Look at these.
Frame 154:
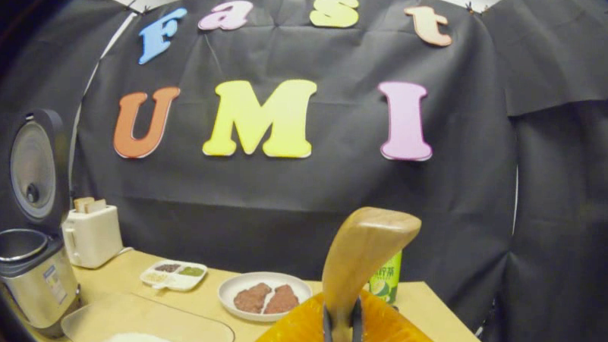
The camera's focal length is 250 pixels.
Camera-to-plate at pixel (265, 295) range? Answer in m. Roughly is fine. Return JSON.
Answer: {"estimate_m": 0.45}
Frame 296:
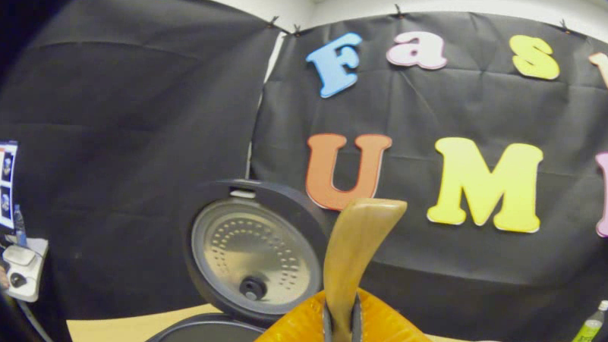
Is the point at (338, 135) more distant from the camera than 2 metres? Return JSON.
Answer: {"estimate": false}
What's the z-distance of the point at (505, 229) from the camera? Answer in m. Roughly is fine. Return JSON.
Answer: {"estimate_m": 0.49}
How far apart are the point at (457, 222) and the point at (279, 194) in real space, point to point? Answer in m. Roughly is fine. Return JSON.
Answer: {"estimate_m": 0.58}
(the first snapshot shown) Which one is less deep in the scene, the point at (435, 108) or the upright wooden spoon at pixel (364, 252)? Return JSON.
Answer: {"estimate": "upright wooden spoon at pixel (364, 252)"}
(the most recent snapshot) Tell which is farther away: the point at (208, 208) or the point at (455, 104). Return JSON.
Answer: {"estimate": "point at (455, 104)"}
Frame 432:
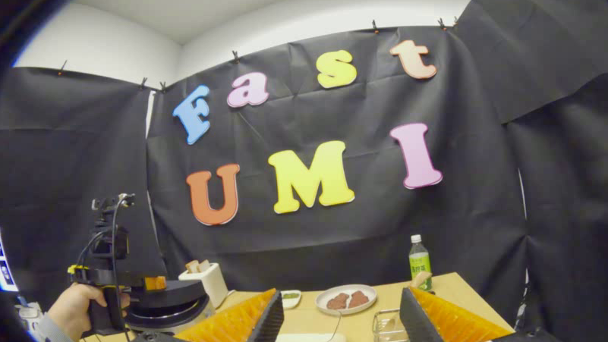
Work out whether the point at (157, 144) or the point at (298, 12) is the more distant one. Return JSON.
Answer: {"estimate": "point at (298, 12)"}
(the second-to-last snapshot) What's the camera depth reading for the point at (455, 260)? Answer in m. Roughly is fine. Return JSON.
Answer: {"estimate_m": 0.55}
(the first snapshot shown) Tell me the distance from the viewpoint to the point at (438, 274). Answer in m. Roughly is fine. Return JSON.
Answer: {"estimate_m": 0.63}
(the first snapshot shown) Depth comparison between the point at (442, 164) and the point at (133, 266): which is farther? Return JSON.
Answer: {"estimate": "point at (442, 164)"}
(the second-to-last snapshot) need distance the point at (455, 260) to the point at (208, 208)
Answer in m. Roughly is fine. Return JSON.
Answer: {"estimate_m": 0.64}
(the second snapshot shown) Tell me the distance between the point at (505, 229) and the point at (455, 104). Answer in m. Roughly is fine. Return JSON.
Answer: {"estimate_m": 0.47}
